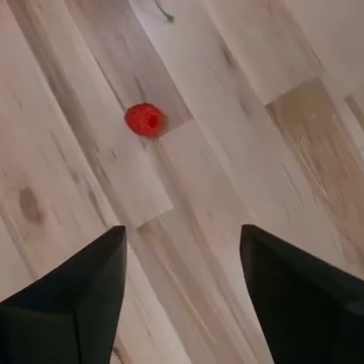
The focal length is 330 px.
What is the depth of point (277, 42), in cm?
21.9
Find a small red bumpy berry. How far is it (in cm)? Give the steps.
Pixel: (142, 119)
Opposite edges: (133, 132), (158, 107)
Size in the image = √((158 - 133)² + (132 - 107)²) = 35 px
True size ≈ 2.5 cm
Distance = focal length · true size / size in the image = 330 · 2.5 / 35 = 23.6 cm
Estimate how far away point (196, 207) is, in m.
0.236
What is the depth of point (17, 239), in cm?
27.8
